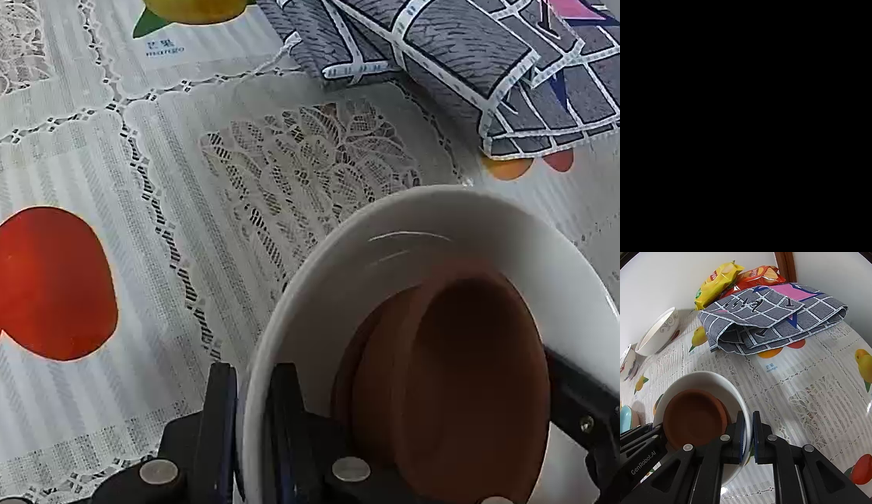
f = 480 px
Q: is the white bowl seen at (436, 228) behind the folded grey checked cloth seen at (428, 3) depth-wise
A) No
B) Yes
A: A)
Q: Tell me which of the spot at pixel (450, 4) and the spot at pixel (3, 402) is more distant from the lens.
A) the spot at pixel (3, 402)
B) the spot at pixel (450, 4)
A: B)
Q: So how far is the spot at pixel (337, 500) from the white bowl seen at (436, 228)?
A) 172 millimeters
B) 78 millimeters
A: B)
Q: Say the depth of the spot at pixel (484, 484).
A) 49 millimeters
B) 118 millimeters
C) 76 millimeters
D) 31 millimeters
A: B)
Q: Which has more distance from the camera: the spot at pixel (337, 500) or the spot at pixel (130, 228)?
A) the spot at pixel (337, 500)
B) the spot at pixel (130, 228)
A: B)
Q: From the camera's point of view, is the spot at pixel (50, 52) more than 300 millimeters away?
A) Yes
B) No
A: B)
